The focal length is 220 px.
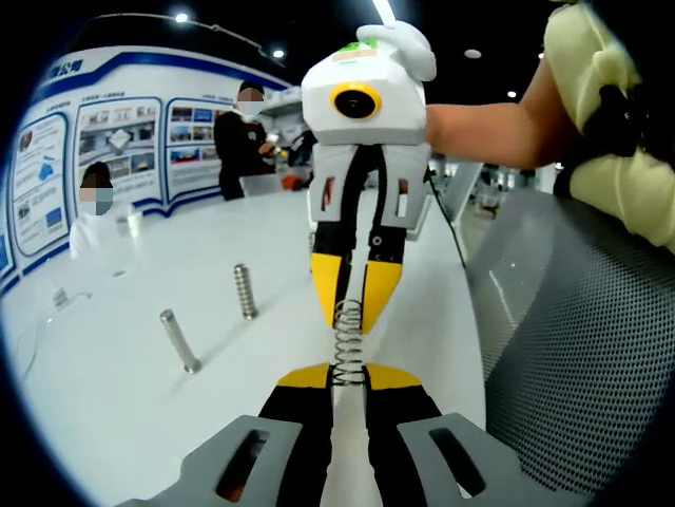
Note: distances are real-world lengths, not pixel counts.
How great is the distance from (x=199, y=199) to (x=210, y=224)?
6.285 feet

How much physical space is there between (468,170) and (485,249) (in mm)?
988

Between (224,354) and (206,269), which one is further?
(206,269)

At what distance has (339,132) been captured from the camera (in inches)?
5.00

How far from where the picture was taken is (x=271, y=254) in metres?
0.386

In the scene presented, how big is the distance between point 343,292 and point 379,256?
0.035 metres

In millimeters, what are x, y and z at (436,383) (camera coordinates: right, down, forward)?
(71, 95, 141)

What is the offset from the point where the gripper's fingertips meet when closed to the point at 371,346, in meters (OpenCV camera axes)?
(0.022, 0.018, 0.069)

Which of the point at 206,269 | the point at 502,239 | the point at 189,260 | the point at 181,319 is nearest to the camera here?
the point at 181,319

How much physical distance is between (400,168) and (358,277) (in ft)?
0.630

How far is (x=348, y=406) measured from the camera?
0.421ft

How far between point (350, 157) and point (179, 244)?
0.510m

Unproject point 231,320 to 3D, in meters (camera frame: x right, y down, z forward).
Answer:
(-0.118, 0.065, 0.210)

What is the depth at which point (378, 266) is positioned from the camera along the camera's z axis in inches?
5.10

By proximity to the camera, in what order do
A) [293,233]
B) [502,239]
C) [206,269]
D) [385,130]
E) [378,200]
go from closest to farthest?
[385,130] → [378,200] → [502,239] → [206,269] → [293,233]

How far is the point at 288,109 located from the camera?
2.379m

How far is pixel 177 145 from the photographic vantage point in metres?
1.579

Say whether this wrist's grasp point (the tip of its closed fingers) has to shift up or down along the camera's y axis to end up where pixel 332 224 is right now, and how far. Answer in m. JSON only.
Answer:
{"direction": "up", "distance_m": 0.081}

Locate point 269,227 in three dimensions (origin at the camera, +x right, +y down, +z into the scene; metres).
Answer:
(-0.192, -0.082, 0.562)

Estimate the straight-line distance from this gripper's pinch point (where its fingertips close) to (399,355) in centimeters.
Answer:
7.6

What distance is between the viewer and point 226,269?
1.061 feet

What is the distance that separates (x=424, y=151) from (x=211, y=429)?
234 millimetres

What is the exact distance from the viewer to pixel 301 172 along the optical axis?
2304 mm

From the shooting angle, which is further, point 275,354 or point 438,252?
point 438,252

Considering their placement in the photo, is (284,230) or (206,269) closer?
(206,269)

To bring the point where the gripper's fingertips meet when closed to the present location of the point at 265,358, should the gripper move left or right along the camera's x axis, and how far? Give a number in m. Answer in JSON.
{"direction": "left", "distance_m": 0.068}

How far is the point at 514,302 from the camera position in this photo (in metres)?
0.234
